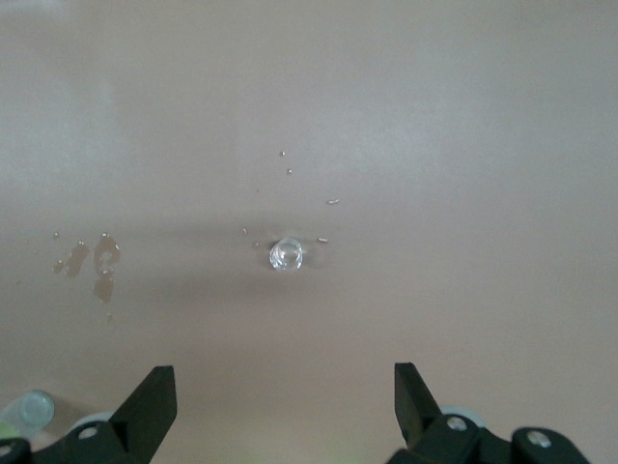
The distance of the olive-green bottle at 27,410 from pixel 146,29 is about 69.0 centimeters.
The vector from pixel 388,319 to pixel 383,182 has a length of 24.1 centimeters.
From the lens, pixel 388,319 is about 66.2 centimeters away.
